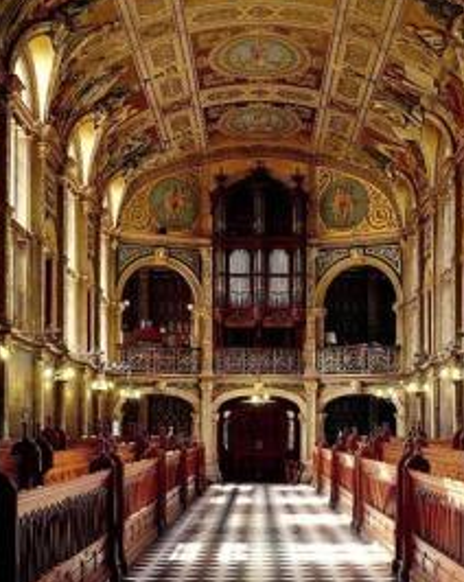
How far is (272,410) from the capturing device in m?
43.6

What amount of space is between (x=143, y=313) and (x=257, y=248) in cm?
441

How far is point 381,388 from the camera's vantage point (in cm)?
4080

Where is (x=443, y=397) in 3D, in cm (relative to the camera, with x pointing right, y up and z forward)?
(542, -271, 3252)

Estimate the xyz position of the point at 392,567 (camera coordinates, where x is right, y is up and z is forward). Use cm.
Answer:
(180, -308, 1428)

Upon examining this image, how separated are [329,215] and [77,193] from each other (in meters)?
11.1

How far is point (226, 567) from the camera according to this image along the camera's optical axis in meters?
14.9

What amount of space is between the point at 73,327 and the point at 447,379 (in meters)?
9.72

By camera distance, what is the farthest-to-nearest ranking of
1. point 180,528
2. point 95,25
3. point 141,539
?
point 95,25
point 180,528
point 141,539

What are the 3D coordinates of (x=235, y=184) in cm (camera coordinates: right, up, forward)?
(11, 351, 4152)

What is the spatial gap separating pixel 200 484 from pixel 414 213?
11054 mm

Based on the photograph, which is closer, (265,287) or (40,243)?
(40,243)

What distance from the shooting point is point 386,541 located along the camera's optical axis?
16.8 meters

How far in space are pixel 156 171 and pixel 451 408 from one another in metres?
14.1

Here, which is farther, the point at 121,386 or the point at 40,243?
the point at 121,386

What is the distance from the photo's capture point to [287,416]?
143ft

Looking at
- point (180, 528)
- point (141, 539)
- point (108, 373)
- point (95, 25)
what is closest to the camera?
point (141, 539)

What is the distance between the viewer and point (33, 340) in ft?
84.5

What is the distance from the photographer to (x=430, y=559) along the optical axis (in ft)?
39.6

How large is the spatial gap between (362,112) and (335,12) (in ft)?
22.9

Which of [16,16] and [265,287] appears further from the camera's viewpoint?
[265,287]

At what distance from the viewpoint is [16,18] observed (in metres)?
22.4

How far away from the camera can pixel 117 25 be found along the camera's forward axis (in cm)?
2630
